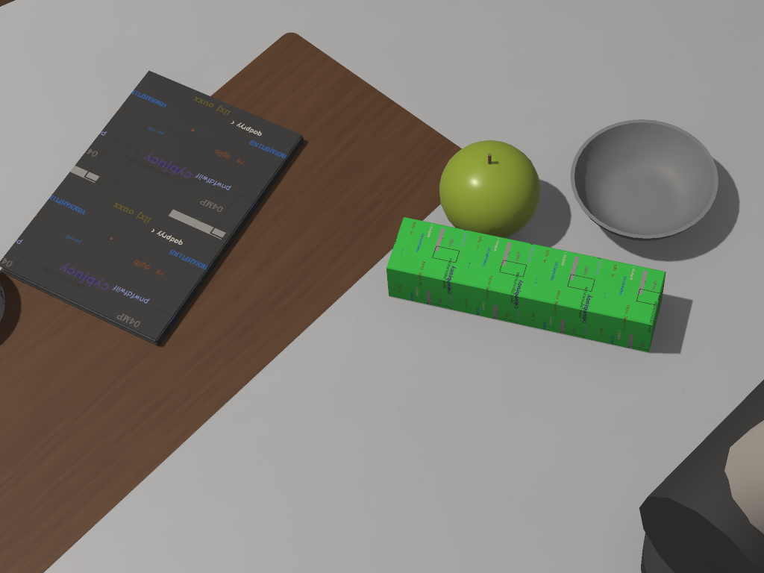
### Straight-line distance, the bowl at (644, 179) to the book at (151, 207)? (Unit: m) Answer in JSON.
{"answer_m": 0.38}

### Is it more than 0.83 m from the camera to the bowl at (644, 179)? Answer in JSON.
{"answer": true}

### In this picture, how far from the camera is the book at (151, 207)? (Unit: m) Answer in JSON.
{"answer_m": 1.44}

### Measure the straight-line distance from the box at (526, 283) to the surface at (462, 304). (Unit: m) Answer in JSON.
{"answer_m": 0.05}

